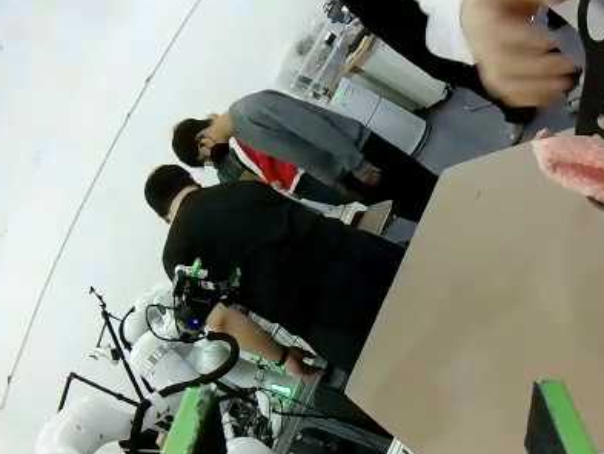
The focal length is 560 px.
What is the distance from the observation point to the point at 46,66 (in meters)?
3.52

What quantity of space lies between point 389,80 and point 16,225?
2.87 meters

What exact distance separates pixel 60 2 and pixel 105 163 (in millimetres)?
1238

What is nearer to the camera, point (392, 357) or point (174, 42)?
point (392, 357)

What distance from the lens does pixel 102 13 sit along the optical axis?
359.5cm

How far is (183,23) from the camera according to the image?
12.293 ft

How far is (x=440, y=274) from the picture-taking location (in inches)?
42.11

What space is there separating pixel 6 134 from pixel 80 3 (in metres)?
1.05

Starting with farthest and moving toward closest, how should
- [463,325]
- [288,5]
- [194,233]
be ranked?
[288,5] > [194,233] > [463,325]

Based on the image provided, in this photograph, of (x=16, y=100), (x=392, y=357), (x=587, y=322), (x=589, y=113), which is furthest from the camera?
(x=16, y=100)

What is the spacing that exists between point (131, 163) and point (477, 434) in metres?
3.40

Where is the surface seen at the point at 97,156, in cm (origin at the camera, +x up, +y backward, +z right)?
(49.1, -365.1, -141.5)

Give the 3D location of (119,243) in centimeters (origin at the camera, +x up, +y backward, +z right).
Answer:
(-10.9, -370.3, -126.5)

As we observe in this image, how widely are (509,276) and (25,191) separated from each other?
353.2 centimetres

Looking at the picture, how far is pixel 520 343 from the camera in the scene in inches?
28.47

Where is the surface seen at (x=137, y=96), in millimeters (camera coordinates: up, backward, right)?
(908, -3699, -1154)

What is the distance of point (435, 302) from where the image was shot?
1032 millimetres

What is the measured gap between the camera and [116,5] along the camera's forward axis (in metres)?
3.62

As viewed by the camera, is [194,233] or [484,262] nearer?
[484,262]

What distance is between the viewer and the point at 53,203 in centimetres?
358.5

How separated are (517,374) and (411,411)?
0.27m

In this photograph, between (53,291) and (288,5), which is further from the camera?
(288,5)

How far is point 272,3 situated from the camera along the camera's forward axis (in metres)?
3.89
